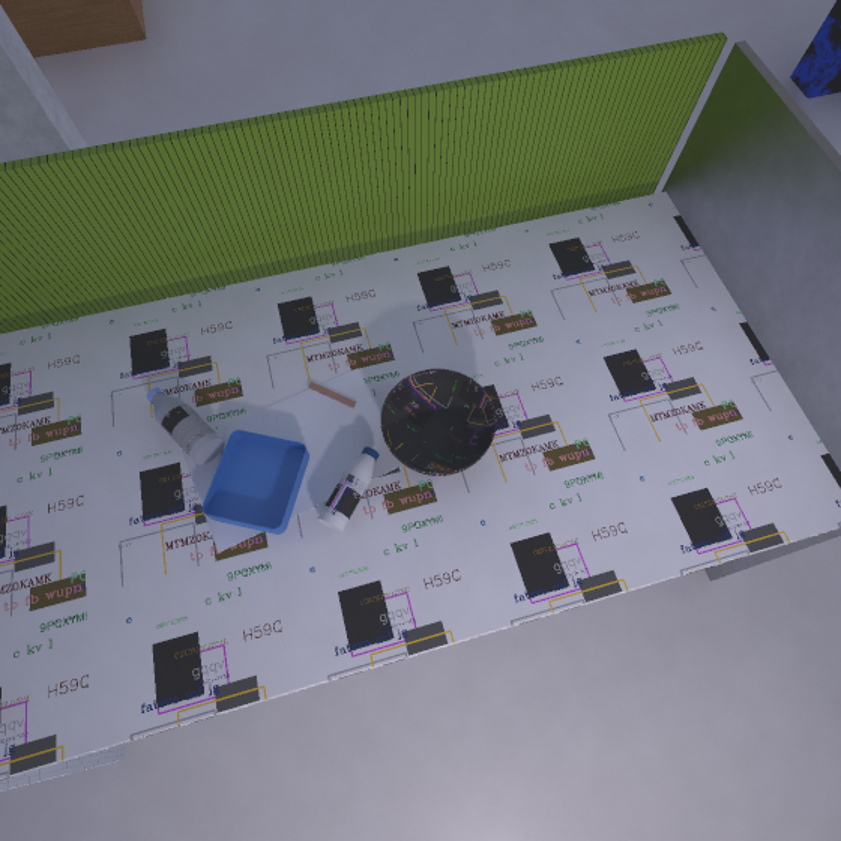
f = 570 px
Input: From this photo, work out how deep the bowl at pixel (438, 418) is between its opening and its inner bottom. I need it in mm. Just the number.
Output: 69
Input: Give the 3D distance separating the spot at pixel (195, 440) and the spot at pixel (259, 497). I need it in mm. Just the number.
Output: 146
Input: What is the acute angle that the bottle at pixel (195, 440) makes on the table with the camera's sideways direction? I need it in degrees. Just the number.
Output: 43
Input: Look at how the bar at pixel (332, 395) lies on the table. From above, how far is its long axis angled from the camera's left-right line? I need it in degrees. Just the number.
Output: 27
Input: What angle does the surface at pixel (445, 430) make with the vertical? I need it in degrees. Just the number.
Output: 90
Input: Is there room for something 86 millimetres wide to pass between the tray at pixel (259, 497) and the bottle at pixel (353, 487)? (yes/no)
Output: no
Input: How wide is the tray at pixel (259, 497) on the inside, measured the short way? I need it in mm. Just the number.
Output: 138
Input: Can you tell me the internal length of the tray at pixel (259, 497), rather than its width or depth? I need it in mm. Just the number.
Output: 157
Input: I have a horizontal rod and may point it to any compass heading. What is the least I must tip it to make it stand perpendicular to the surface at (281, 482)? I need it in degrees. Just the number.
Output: 90
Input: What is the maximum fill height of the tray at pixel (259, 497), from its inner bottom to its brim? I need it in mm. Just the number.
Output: 32
